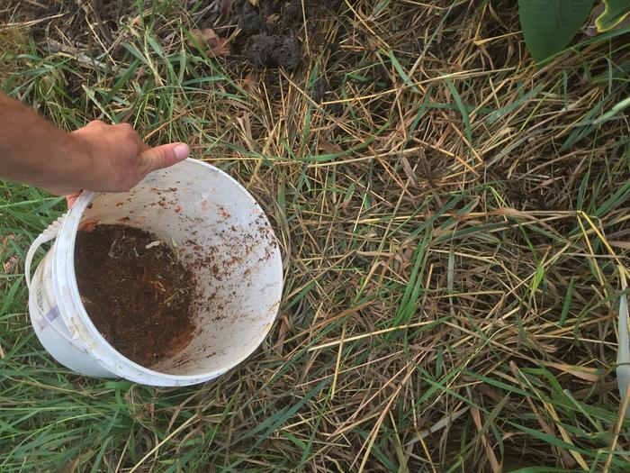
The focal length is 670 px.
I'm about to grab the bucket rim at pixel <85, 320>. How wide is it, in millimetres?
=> 262 mm
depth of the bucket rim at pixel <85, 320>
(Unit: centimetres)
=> 75.5 cm
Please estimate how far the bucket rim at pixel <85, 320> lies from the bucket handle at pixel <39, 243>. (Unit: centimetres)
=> 16.3 cm
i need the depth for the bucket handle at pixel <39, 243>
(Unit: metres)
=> 0.857 m
